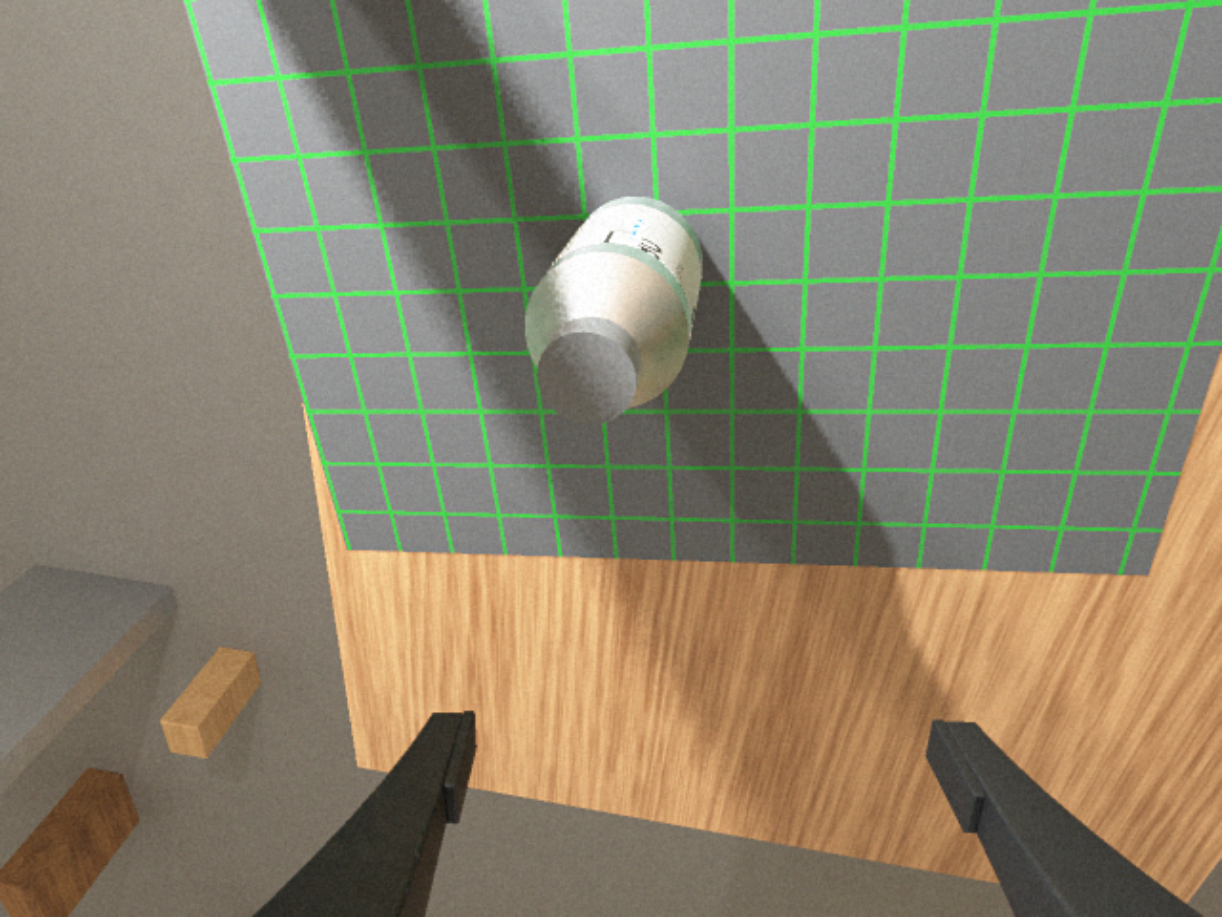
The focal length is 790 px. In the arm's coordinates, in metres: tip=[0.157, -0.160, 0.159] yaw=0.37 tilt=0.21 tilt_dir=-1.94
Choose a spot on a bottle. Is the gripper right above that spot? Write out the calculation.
Bottle: at (615, 310)
Spot straight below the gripper: (730, 342)
Offset right in the picture: about -0.036 m
Offset up in the picture: about 0.047 m
Picture right, in the arm's axes = (cos(yaw), sin(yaw)) = (cos(0.37), sin(0.37)) = (0.932, 0.362)
Picture up, in the arm's axes = (-sin(yaw), cos(yaw)) = (-0.362, 0.932)
Move = offset right * picture right + offset up * picture up = -0.036 * (0.932, 0.362) + 0.047 * (-0.362, 0.932) = (-0.051, 0.031) m
Target = tip + move = (0.157, -0.160) + (-0.051, 0.031) = (0.106, -0.129) m
Length of the move = sqrt((-0.051)^2 + 0.031^2) = 0.060 m
Lined up (within 0.02 m)? 0.060 >= 0.02, so no
